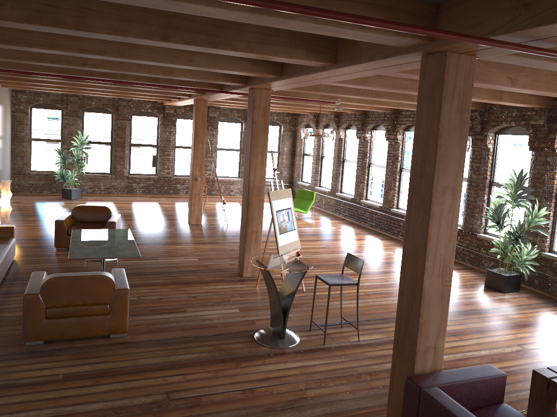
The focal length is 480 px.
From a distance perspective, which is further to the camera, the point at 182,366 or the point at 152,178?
the point at 152,178

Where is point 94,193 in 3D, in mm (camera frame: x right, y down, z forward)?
(-5978, 237, 15645)

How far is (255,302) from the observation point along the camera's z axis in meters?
6.81

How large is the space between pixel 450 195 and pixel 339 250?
6.75m

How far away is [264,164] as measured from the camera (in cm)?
782

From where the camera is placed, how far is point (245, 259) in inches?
312

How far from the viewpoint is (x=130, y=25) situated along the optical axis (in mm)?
4089

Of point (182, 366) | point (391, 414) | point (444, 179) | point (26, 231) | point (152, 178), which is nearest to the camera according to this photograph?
point (444, 179)

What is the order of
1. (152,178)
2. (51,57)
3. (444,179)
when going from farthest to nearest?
(152,178) > (51,57) > (444,179)

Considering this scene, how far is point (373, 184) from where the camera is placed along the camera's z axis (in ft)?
43.6

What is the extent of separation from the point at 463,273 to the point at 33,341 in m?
7.28

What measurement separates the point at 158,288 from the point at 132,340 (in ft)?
5.86

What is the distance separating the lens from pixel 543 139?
8.17 meters

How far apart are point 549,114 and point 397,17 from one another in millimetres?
5951

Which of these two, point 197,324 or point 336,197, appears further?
point 336,197

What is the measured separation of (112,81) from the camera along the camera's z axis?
7583 mm

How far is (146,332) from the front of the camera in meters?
5.59

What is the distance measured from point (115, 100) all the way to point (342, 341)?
1236 cm

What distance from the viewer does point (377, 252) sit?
33.9ft

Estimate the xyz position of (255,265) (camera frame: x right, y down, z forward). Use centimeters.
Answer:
(-26, 88, 538)

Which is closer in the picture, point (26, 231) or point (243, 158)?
point (26, 231)

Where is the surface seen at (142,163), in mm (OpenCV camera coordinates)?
(-4574, -762, 16242)

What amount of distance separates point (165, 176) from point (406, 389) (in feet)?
45.0
